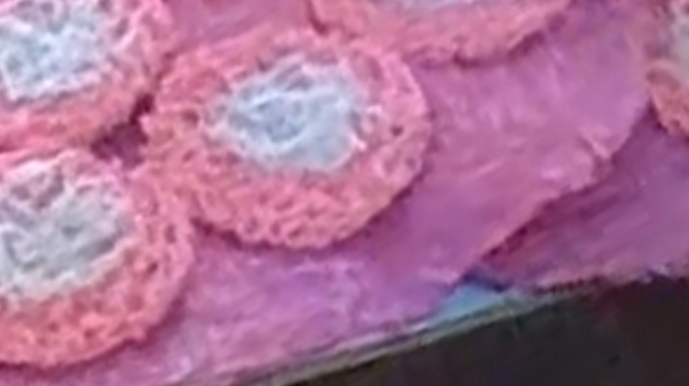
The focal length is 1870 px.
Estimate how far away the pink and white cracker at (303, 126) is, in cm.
53.0
